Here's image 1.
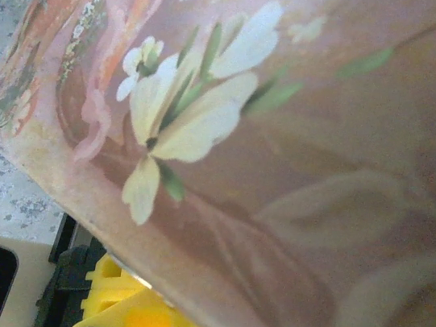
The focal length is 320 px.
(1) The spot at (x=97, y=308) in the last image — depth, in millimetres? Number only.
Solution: 121
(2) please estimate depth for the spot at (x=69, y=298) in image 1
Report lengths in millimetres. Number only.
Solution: 135
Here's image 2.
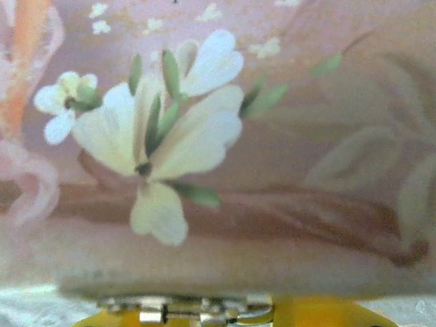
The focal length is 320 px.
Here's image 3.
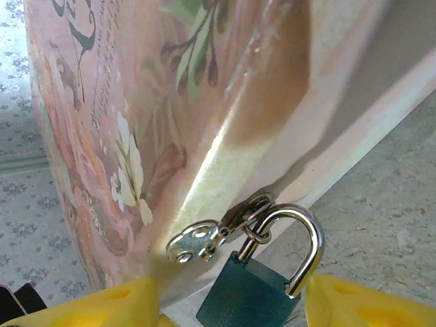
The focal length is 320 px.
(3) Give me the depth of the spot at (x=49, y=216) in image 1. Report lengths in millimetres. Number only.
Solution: 691
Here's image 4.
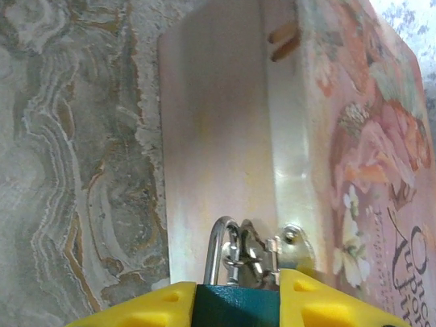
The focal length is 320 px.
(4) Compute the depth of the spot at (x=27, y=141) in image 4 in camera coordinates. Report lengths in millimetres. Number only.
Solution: 121
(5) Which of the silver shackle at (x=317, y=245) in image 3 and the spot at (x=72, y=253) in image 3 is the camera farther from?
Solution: spot at (x=72, y=253) in image 3
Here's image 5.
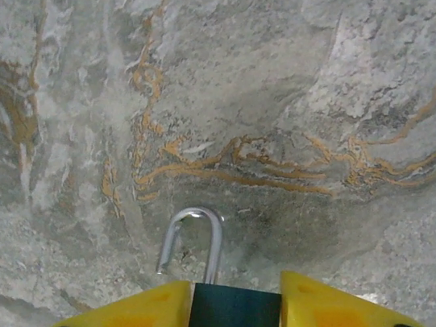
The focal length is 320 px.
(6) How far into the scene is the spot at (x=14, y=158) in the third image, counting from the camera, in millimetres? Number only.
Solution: 826
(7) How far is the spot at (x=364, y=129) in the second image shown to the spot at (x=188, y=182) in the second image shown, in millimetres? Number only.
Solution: 36
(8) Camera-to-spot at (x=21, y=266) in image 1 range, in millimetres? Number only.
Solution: 136
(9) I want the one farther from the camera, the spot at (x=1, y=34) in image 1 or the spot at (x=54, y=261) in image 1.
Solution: spot at (x=1, y=34) in image 1
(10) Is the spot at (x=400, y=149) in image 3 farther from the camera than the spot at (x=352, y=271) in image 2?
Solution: yes
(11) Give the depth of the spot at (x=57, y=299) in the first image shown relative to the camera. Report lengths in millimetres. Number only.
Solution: 133
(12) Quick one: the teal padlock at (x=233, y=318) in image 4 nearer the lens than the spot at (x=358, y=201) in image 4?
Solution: yes
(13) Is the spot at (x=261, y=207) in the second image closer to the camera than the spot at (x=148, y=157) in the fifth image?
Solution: yes
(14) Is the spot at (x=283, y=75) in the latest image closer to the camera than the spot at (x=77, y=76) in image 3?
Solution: yes
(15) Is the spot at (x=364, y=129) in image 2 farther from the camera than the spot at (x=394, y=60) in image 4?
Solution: no
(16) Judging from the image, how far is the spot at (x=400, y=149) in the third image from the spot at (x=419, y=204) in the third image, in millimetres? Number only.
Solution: 20
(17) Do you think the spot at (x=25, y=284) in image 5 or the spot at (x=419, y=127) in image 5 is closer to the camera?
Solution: spot at (x=419, y=127) in image 5
